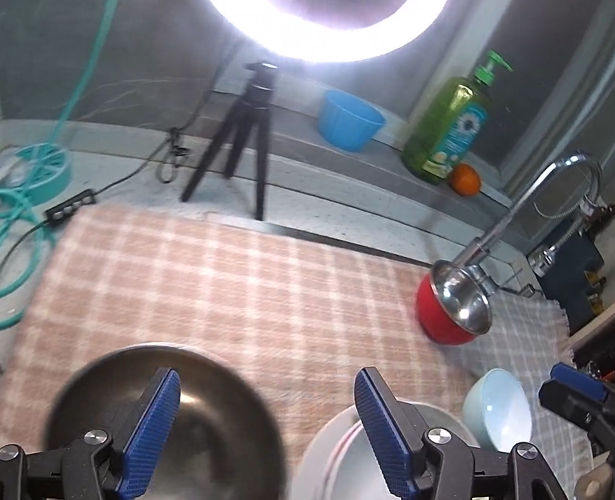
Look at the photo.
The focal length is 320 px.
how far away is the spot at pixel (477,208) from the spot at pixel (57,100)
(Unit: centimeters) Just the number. 79.4
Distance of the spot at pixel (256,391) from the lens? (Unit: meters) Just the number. 0.182
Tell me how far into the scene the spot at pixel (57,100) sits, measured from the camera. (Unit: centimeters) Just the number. 33.8
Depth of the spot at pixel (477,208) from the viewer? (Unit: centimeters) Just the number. 62.2
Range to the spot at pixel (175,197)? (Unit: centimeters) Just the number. 40.8
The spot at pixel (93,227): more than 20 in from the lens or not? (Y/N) N
